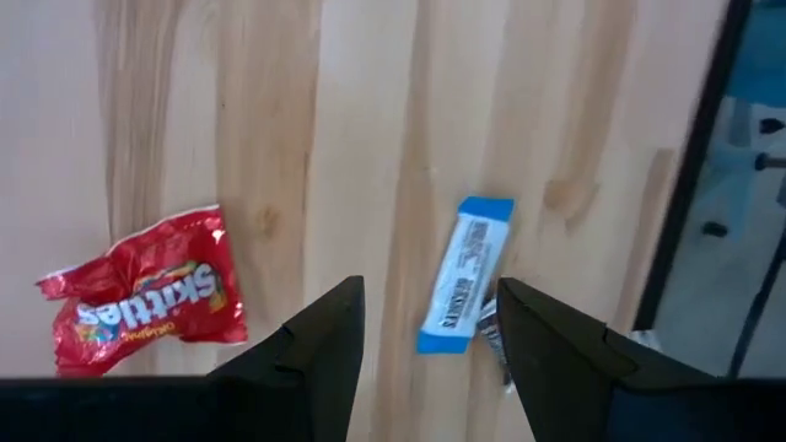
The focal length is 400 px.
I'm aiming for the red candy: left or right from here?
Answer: Left
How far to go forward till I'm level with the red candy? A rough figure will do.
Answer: Approximately 52 millimeters
